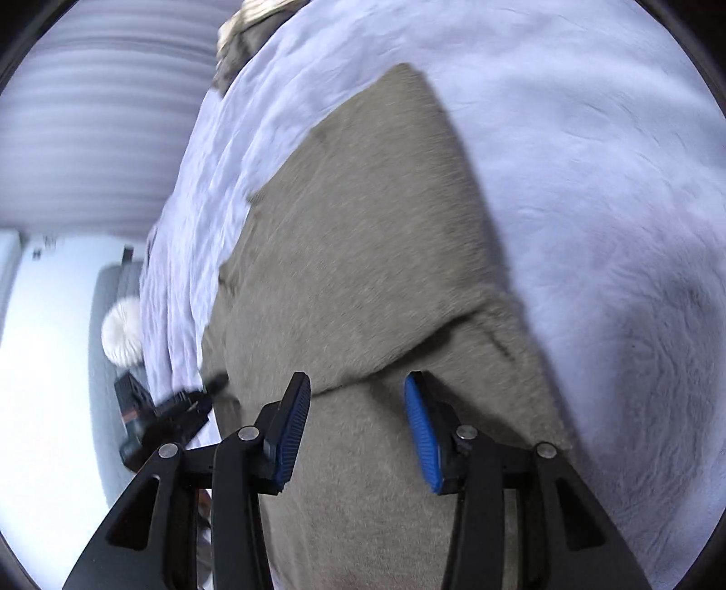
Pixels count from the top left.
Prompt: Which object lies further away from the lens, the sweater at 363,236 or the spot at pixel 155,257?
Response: It's the spot at pixel 155,257.

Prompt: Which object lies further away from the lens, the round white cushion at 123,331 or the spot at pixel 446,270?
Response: It's the round white cushion at 123,331.

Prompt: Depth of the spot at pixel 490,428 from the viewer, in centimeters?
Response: It's roughly 9 centimeters from the lens.

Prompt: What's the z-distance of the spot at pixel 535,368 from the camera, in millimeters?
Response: Depth: 80 millimeters.

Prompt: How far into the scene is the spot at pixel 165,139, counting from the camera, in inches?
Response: Roughly 45 inches from the viewpoint.

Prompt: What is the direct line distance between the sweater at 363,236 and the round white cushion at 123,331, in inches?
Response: My estimate is 59 inches.

